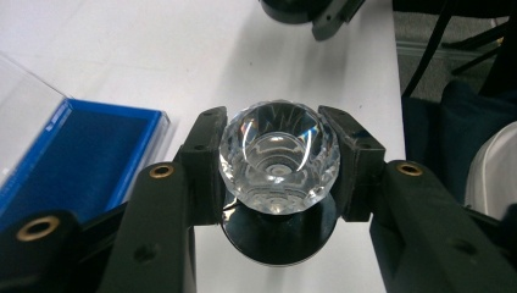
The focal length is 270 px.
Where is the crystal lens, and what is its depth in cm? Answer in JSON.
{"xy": [278, 158], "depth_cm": 9.8}
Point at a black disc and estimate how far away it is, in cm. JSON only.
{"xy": [279, 235], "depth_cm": 10.3}
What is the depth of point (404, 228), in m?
0.063
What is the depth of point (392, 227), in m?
0.072
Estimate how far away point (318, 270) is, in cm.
15.8
